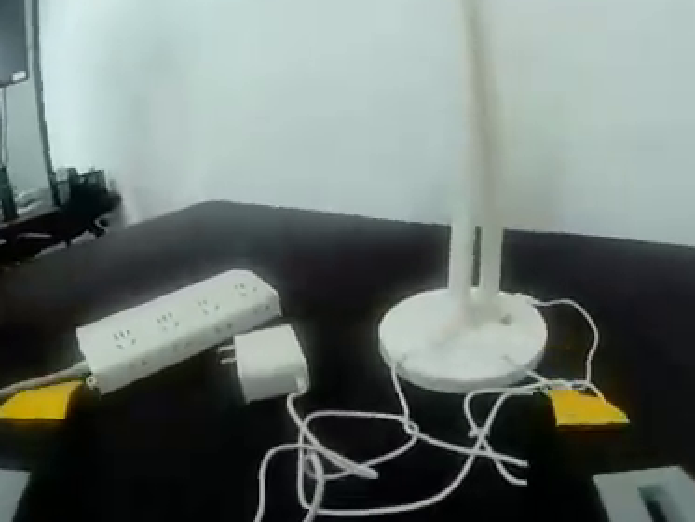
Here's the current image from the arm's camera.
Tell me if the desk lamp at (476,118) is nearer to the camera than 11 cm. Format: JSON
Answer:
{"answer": false}
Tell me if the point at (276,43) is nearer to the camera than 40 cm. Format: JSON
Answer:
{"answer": false}
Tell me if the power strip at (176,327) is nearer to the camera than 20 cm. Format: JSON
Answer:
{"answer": false}
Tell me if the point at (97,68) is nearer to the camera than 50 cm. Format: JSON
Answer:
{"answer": false}
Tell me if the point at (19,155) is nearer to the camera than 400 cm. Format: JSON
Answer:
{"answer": true}
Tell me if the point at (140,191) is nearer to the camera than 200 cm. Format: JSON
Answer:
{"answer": true}
